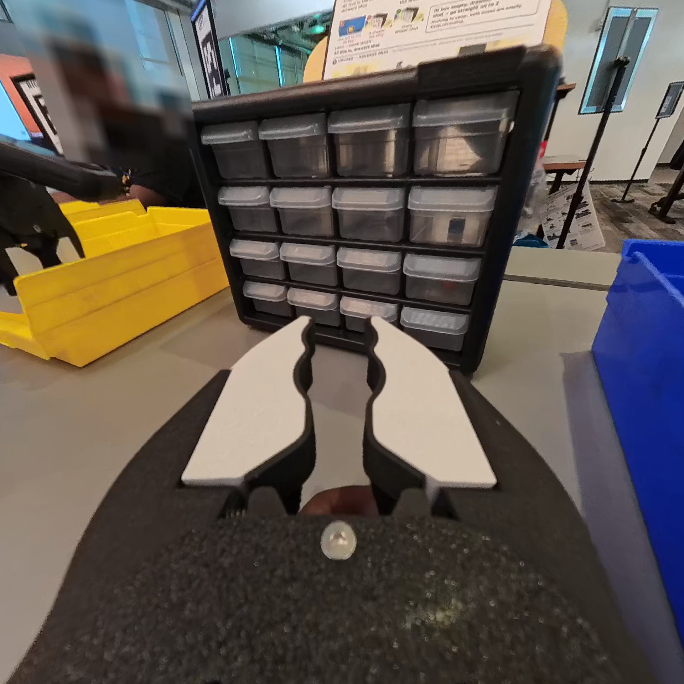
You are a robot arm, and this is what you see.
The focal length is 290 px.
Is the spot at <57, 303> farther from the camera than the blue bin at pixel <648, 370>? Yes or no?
Yes
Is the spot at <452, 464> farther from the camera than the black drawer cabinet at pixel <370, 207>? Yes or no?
No
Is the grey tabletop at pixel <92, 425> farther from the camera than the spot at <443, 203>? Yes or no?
Yes
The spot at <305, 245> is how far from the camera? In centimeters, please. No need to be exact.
26 centimeters
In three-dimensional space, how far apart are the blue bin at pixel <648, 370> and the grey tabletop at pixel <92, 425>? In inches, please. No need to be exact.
16 inches
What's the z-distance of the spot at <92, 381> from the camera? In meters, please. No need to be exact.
0.28 meters
